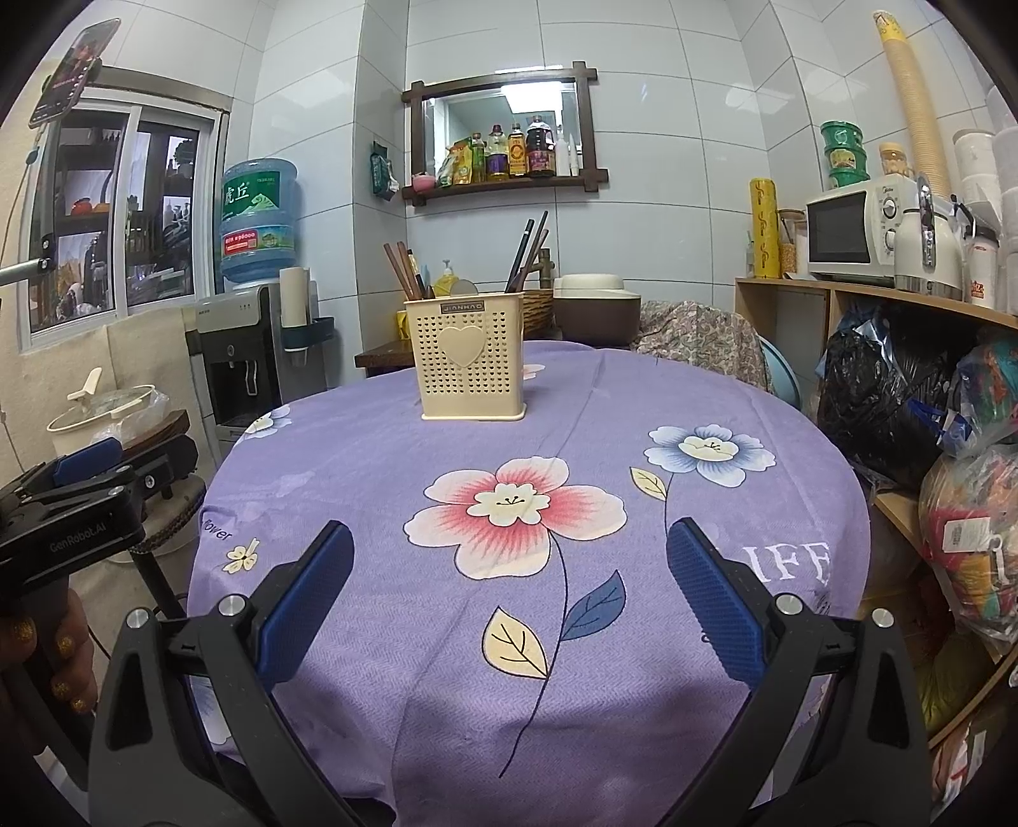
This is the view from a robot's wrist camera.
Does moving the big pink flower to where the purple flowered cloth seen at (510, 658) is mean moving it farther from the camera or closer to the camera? Closer
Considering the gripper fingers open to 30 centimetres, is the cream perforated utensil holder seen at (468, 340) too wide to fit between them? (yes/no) No
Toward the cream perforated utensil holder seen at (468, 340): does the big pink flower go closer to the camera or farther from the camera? Farther
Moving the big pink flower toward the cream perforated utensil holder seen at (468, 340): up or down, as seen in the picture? Up
